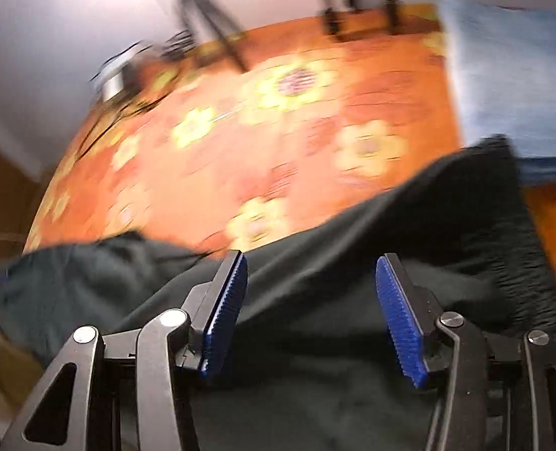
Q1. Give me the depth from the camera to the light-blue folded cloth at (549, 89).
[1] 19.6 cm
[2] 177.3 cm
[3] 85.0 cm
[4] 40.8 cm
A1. 1

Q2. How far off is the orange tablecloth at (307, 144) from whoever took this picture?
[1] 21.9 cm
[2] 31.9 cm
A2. 2

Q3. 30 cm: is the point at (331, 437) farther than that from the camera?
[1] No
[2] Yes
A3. 1

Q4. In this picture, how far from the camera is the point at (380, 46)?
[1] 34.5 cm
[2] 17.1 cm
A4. 1

